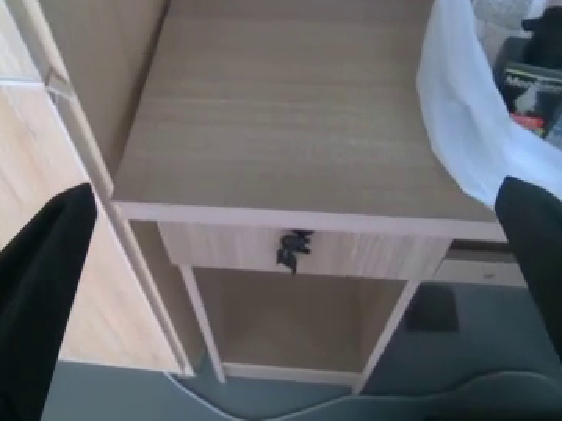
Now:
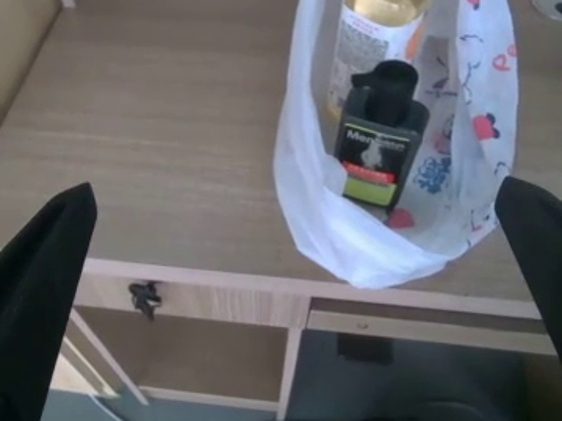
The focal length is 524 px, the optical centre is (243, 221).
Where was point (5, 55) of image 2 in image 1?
[140, 29]
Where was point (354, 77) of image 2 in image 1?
[523, 23]
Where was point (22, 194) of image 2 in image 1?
[177, 155]
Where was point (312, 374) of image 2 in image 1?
hidden
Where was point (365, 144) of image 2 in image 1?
[522, 89]
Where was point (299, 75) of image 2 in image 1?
[463, 25]
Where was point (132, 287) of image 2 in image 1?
[284, 238]
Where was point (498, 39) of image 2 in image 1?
out of view
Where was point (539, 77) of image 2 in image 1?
out of view
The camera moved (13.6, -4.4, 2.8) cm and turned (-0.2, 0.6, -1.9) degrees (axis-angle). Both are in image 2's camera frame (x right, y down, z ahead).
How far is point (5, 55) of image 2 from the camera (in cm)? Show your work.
In image 1: (140, 29)
Lens distortion: small
Corrected for the turn = (140, 29) rotated by (0.2, -0.6, 1.9) degrees = (141, 23)
Parallax in x = 141 - 5 = 136 px
Pixels from centre = 141 - 243 = -102 px
Depth = (focal length * move right - pixels from centre * move ahead) / parallax = (524 * 13.6 - (-102) * 2.8) / 136 = (7126.4 - (-285.6)) / 136 = 7412 / 136 = 54.5 cm
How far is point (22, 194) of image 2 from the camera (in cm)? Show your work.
In image 1: (177, 155)
Lens distortion: small
Corrected for the turn = (177, 155) rotated by (0.2, -0.6, 1.9) degrees = (174, 151)
Parallax in x = 174 - 22 = 152 px
Pixels from centre = 174 - 243 = -69 px
Depth = (focal length * move right - pixels from centre * move ahead) / parallax = (524 * 13.6 - (-69) * 2.8) / 152 = (7126.4 - (-193.2)) / 152 = 7319.6 / 152 = 48.2 cm
